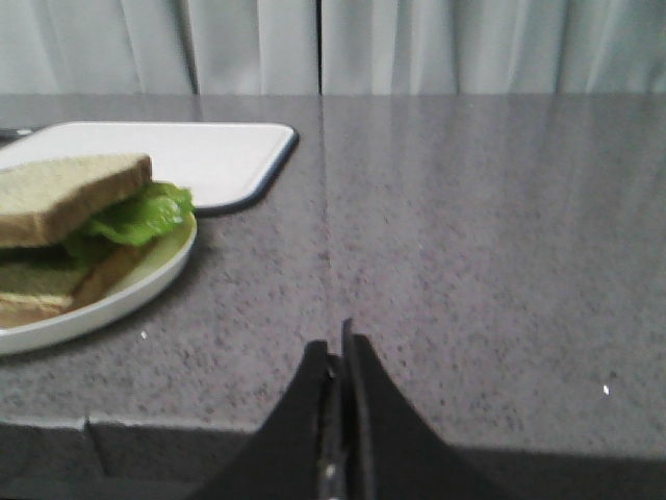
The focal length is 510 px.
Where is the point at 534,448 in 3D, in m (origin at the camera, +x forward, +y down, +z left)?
(0.204, 0.083, -0.081)

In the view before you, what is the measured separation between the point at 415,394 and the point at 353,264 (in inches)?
4.63

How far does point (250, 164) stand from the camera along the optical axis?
1.617 ft

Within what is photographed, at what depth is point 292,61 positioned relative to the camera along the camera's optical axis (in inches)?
30.31

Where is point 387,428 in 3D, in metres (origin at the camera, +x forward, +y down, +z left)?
(0.077, 0.028, -0.009)

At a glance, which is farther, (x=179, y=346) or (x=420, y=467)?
(x=179, y=346)

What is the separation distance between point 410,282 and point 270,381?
0.112 m

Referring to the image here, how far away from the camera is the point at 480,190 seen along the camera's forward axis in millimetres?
436

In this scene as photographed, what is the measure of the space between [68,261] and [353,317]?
166 mm

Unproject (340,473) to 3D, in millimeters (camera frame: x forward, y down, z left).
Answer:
(101, 46, -2)

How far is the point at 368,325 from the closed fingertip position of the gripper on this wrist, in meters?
0.160

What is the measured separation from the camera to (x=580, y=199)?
41.3 cm

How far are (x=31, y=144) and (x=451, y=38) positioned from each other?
1.816 ft

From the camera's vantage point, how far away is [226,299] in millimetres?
301

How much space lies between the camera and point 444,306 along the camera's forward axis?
0.289 meters

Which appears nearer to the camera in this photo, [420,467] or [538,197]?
[420,467]

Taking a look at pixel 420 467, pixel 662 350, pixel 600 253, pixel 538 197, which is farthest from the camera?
pixel 538 197

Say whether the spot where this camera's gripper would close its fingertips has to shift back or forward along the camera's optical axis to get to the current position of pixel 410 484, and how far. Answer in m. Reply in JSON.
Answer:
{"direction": "back", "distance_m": 0.054}

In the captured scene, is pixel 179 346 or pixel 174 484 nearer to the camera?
pixel 174 484

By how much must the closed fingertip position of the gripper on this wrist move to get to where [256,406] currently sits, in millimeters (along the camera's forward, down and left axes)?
(110, 42, 35)

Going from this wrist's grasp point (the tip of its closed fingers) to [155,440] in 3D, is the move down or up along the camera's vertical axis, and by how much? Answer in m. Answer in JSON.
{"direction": "down", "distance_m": 0.055}

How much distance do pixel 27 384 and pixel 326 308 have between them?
0.150 m

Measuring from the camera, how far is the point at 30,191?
285mm

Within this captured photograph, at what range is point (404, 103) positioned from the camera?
720 millimetres

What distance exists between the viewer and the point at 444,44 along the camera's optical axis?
0.733 m

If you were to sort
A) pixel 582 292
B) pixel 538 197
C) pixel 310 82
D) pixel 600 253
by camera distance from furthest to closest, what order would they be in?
pixel 310 82
pixel 538 197
pixel 600 253
pixel 582 292

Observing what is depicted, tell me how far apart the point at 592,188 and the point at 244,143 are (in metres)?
0.339
